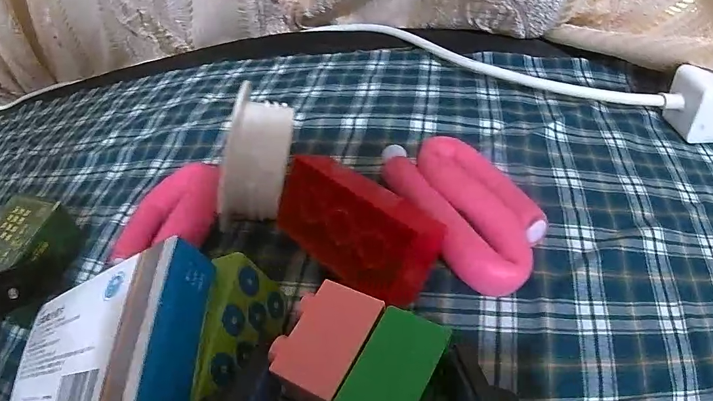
Q: wondering how long the white ribbed lid is
In centimetres, please. A rough figure will do. Tell me briefly.
A: Roughly 5 cm.
Q: Range to the white ribbed lid? In centimetres, please. A rough figure will do. Tell me briefly.
A: Depth: 14 cm.
Q: Say the depth of the blue plaid cloth. In centimetres, please. A rough figure will do. Tell me briefly.
A: Maybe 14 cm.
Q: What's the distance from my viewpoint to the red block? In centimetres, please. A rough figure will do. Tell me briefly.
A: Depth: 14 cm.
Q: In the actual world, the blue plaid cloth at (x=658, y=279) is how far from the red block at (x=357, y=233)? In centimetres, please. A rough figure will do. Answer in a sentence.
A: That's roughly 13 cm.
